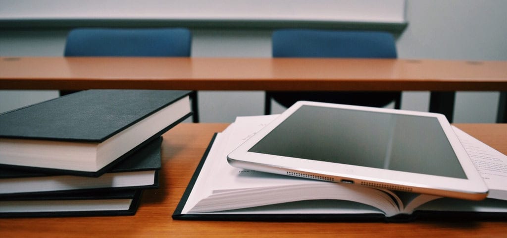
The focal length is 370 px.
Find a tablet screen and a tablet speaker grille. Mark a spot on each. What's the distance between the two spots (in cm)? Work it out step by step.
Tablet screen: pixel (364, 140), depth ≈ 30.0 cm
Tablet speaker grille: pixel (386, 187), depth ≈ 23.8 cm
Difference in the image plane ≈ 2.6 cm
Depth difference = 30.0 - 23.8 = 6.2 cm
Distance = √(difference in the image plane² + depth difference²) = √(2.6² + 6.2²) = 6.7 cm
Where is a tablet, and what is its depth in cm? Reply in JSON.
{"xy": [365, 150], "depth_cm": 28.0}
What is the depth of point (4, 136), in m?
0.247
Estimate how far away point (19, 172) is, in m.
0.256
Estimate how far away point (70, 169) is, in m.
0.250
